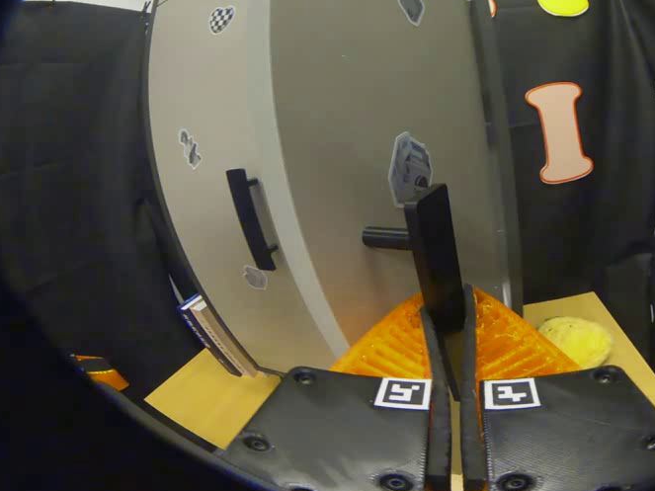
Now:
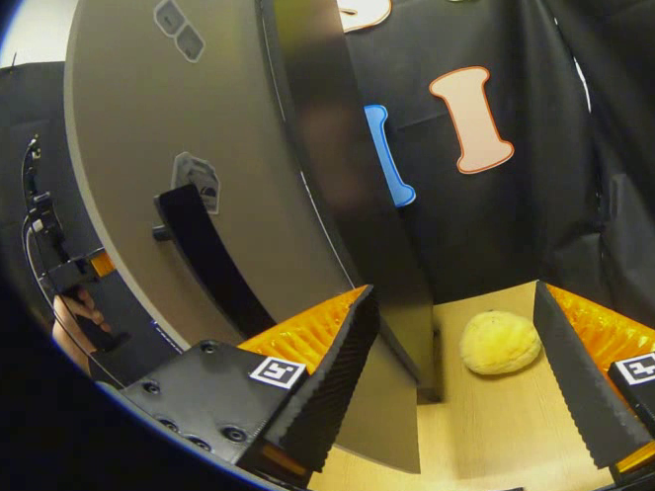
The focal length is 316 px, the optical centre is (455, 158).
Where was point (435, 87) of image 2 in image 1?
[530, 96]
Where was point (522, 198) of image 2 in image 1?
[586, 213]
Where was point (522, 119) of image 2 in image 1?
[600, 138]
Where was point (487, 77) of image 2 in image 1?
[579, 94]
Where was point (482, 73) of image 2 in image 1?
[575, 90]
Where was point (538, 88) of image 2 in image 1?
[621, 111]
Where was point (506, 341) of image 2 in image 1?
[587, 343]
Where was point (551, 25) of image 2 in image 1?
[640, 54]
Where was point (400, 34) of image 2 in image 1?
[502, 38]
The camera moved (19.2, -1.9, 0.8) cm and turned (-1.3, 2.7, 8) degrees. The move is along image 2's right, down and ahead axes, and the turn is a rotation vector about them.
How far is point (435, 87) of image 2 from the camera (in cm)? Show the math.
Match in image 1: (530, 96)
Lens distortion: too large to triangulate
Estimated depth ≈ 83.4 cm
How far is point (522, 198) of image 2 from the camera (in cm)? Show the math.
Match in image 1: (586, 213)
Lens distortion: too large to triangulate
Estimated depth ≈ 89.9 cm
